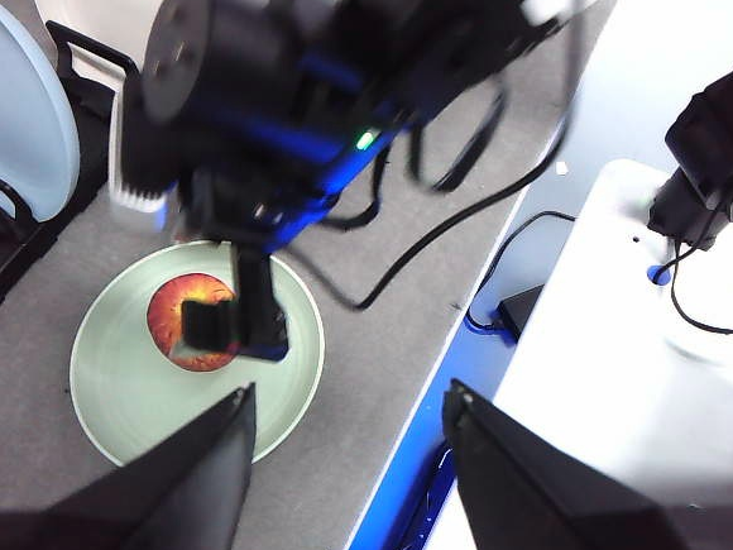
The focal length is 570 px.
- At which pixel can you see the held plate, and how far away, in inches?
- No held plate in view.
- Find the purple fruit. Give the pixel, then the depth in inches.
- Not visible.
- At which pixel can you see the apple, and how far away, in inches?
- [167, 311], 17 inches
